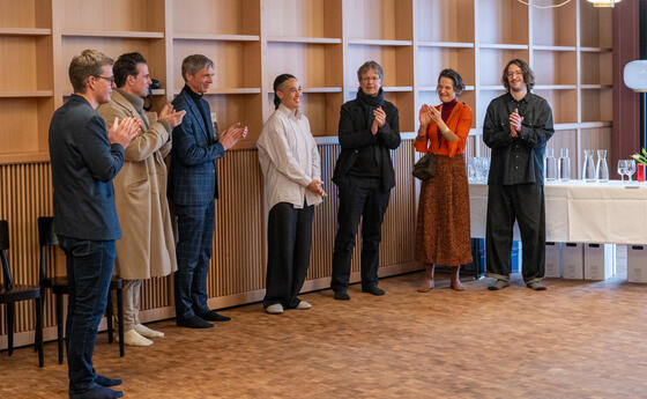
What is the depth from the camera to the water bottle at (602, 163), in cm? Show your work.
Opposite edges: (602, 149), (602, 181)
True span across the view ≈ 26.1 cm
Span in the image = 181 - 149 = 32 px
Focal length ≈ 950 px
Depth = focal length · true span / span in the image = 950 · 26.1 / 32 = 774.8 cm
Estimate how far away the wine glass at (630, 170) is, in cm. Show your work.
Opposite edges: (631, 159), (631, 181)
True span across the view ≈ 17.2 cm
Span in the image = 181 - 159 = 22 px
Depth = focal length · true span / span in the image = 950 · 17.2 / 22 = 742.7 cm
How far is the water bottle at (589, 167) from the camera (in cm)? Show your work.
Opposite edges: (590, 150), (587, 180)
True span across the view ≈ 25.6 cm
Span in the image = √((590 - 587)² + (180 - 150)²) = 30 px
Depth = focal length · true span / span in the image = 950 · 25.6 / 30 = 810.7 cm
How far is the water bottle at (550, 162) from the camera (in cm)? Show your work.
Opposite edges: (550, 148), (551, 180)
True span across the view ≈ 26.9 cm
Span in the image = √((551 - 550)² + (180 - 148)²) = 32 px
Depth = focal length · true span / span in the image = 950 · 26.9 / 32 = 798.6 cm
